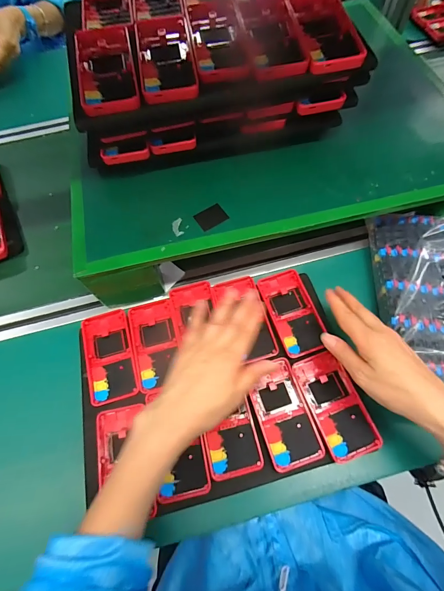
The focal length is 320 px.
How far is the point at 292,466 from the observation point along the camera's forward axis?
0.367 metres

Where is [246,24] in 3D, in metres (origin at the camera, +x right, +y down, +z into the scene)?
(0.030, -0.332, 0.388)

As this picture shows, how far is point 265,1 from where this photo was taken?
0.397 metres

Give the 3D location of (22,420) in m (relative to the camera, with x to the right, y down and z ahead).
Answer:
(-0.546, 0.343, 0.872)

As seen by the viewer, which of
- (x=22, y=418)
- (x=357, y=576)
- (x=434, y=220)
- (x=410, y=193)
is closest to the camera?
(x=357, y=576)

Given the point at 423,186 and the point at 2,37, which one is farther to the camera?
the point at 2,37

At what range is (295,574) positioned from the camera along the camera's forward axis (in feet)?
1.166

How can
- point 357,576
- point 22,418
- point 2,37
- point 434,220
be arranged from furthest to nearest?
point 22,418
point 2,37
point 434,220
point 357,576

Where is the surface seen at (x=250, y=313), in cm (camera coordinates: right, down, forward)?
(3.3, 2.0, 36.8)

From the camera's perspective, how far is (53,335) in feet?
2.911

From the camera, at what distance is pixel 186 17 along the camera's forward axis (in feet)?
1.276

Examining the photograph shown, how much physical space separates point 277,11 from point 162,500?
59.3cm

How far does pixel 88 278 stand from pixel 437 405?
397 millimetres

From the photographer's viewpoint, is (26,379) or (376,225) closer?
(376,225)

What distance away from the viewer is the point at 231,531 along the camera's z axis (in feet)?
1.262

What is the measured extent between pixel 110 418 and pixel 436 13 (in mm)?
1158

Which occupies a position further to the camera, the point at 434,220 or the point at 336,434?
the point at 434,220

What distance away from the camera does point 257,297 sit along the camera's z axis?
0.376m

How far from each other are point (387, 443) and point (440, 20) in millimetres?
993

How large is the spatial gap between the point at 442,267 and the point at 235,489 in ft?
1.283

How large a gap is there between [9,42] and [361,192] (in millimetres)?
876

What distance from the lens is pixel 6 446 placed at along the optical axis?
83.6 cm

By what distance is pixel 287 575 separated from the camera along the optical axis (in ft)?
1.163
